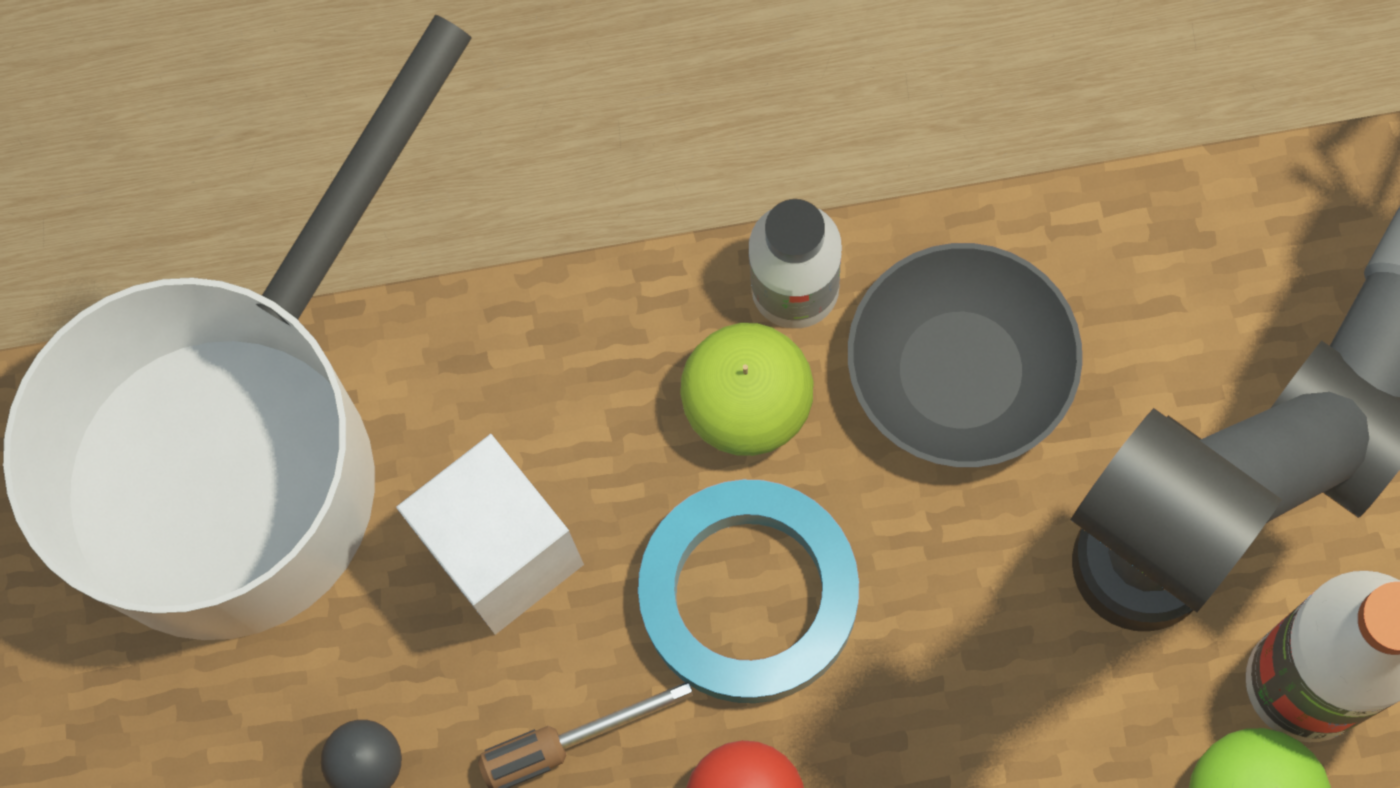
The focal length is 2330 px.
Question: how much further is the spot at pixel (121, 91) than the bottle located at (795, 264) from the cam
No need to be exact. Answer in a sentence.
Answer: The spot at pixel (121, 91) sits 0.9 m further back.

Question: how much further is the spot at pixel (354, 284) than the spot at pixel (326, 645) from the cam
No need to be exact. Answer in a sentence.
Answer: The spot at pixel (354, 284) sits 0.8 m further back.

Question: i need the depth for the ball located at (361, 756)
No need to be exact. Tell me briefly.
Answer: 1.2 m.

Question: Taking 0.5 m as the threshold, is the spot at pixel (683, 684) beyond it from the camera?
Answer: Yes.

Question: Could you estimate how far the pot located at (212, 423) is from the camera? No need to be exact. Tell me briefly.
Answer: Close to 1.2 m.

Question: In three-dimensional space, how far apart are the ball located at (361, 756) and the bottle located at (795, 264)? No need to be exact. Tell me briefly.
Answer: Roughly 0.3 m in a straight line.

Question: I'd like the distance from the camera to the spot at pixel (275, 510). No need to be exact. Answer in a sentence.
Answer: Its depth is about 1.2 m.

